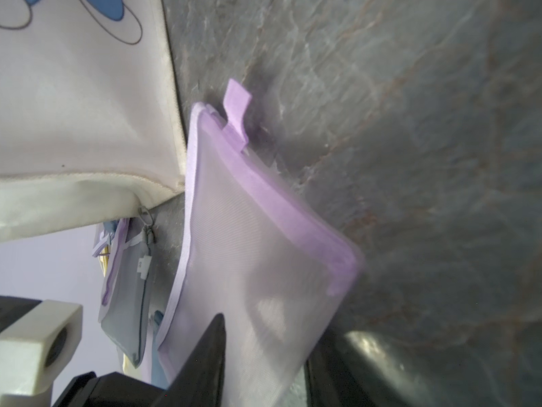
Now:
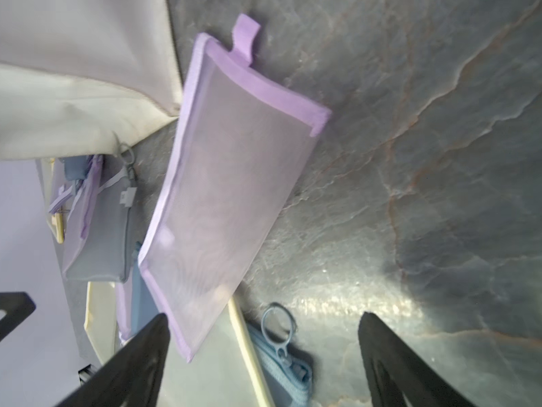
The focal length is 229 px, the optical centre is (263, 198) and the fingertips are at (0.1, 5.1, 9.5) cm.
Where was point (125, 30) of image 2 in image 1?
[124, 102]
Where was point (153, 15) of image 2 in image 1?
[159, 77]
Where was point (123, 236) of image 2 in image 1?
[139, 310]
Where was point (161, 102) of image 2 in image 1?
[164, 179]
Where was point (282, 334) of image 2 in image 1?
out of view
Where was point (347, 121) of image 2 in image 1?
[412, 257]
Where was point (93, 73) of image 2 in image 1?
[85, 163]
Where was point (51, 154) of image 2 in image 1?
[70, 225]
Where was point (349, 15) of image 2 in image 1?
[408, 80]
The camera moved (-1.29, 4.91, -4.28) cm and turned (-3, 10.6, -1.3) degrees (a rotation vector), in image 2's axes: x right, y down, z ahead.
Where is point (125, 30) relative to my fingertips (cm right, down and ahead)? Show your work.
Match in image 1: (124, 102)
Lens distortion: small
Corrected for the turn = (124, 102) rotated by (3, -10.6, 1.3) degrees = (56, 68)
Disparity in x = 56 - 125 = -69 px
Pixels from centre = 56 - 263 = -207 px
Depth = (focal length · move right - pixels from centre · move ahead) / disparity = (229 · (-1.29) - (-207) · (-4.28)) / (-69) = (-295.41 - 885.96) / (-69) = -1181.37 / (-69) = 17.1 cm
Right of the camera ≈ -10.3 cm
Down from the camera ≈ -11.7 cm
Offset = (right, down, depth) - fingertips = (-10.3, -11.7, 17.1) - (0.1, 5.1, 9.5) = (-10.4, -16.8, 7.6) cm
Is that point where the fingertips would close? no
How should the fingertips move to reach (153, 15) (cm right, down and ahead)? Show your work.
Match in image 1: (159, 77)
Lens distortion: small
Corrected for the turn = (159, 77) rotated by (3, -10.6, 1.3) degrees = (101, 43)
Disparity in x = 101 - 153 = -52 px
Pixels from centre = 101 - 263 = -162 px
Depth = (focal length · move right - pixels from centre · move ahead) / disparity = (229 · (-1.29) - (-162) · (-4.28)) / (-52) = (-295.41 - 693.36) / (-52) = -988.77 / (-52) = 19.0 cm
Right of the camera ≈ -9.1 cm
Down from the camera ≈ -14.2 cm
Offset = (right, down, depth) - fingertips = (-9.1, -14.2, 19.0) - (0.1, 5.1, 9.5) = (-9.2, -19.3, 9.5) cm
Is that point where the fingertips would close? no
